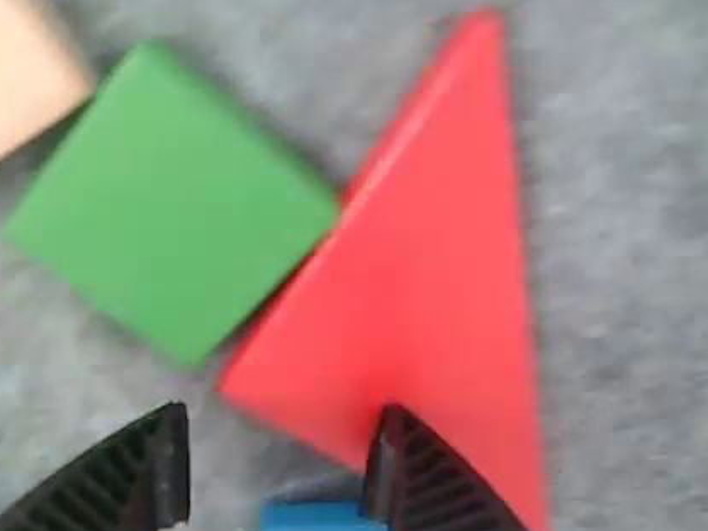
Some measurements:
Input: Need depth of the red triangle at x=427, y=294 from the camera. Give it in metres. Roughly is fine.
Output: Around 0.12 metres
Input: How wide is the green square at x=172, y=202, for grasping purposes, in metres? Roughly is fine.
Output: Around 0.04 metres
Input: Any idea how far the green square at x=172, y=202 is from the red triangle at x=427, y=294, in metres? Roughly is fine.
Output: Around 0.04 metres
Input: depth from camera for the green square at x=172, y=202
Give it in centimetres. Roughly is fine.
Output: Around 11 centimetres
